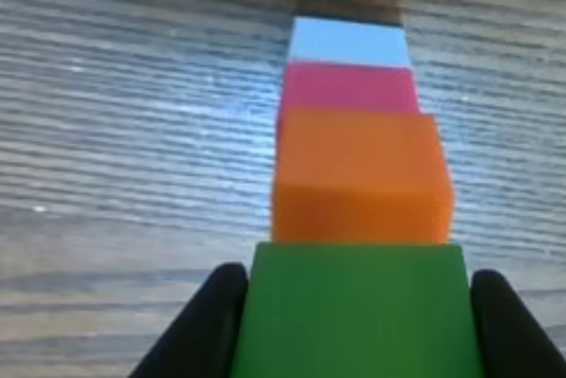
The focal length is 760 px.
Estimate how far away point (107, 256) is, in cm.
20.0
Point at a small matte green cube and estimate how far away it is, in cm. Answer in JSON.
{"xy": [358, 335], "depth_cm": 7.9}
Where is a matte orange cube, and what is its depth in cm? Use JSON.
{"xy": [358, 184], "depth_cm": 10.8}
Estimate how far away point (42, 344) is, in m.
0.21
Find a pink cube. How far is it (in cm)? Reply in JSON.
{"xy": [346, 89], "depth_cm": 13.8}
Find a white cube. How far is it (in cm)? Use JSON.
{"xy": [346, 40], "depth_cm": 16.7}
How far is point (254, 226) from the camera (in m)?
0.20
